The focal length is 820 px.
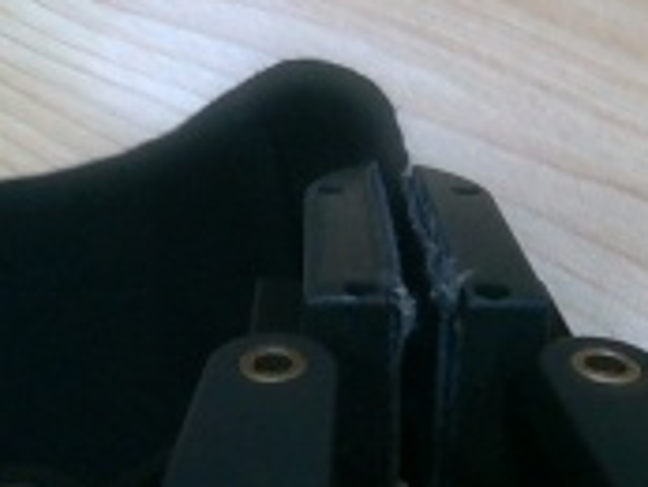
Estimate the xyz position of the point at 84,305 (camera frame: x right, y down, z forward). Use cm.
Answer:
(-4.7, 1.2, 15.8)

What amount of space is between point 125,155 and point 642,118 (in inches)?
4.38

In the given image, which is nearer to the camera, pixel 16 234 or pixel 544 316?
pixel 544 316

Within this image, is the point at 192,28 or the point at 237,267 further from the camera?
the point at 192,28

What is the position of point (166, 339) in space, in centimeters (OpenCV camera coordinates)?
(-3.0, 1.8, 15.5)

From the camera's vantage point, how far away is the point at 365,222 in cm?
9.3

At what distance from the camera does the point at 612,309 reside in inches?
6.30

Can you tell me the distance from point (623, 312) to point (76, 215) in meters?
0.110

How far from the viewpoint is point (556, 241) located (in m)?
0.166

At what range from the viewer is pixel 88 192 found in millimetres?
166

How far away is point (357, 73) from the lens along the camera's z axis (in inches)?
6.99

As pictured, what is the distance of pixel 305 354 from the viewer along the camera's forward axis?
7.4 cm

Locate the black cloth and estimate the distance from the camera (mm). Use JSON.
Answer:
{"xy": [80, 297], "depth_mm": 159}

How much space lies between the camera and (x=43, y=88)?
18.3cm

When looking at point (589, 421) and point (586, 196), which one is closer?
point (589, 421)

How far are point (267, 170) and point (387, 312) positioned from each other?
88 millimetres

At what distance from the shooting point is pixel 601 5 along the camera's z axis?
0.186 meters

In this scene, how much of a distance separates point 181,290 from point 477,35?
0.088 m
